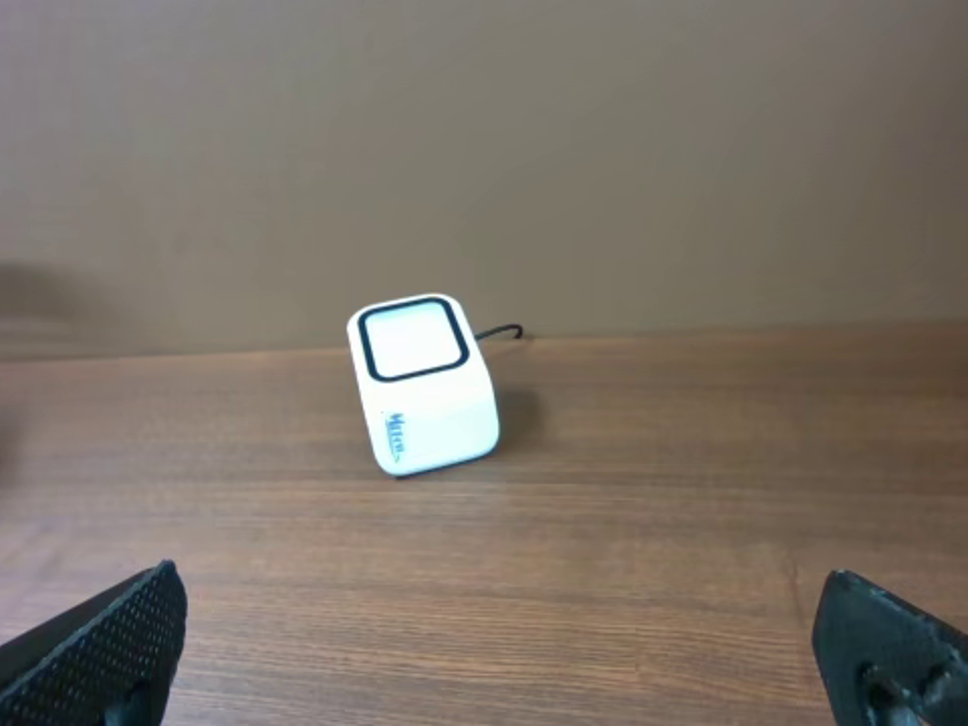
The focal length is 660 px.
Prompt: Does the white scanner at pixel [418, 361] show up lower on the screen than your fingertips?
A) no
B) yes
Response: A)

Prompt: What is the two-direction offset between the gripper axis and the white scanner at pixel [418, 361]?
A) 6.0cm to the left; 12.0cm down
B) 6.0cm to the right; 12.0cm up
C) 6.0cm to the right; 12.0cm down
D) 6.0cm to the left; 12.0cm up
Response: A)

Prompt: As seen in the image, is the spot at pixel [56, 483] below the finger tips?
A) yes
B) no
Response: B)

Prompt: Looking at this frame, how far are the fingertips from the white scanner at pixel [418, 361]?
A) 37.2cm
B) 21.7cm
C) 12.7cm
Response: A)

